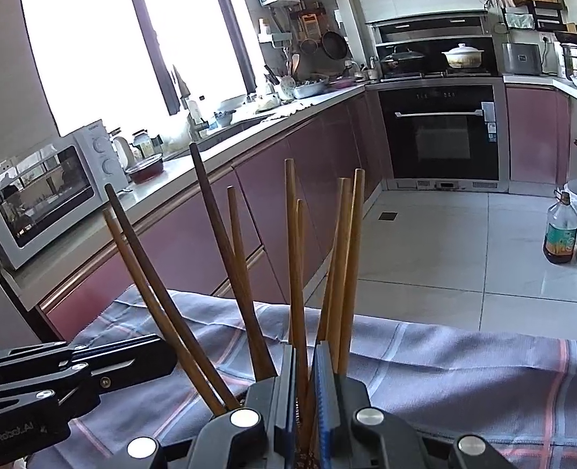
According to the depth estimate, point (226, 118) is 5.7 ft from the camera.
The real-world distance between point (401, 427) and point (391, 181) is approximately 8.0 ft.
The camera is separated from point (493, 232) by 5.2 ft.
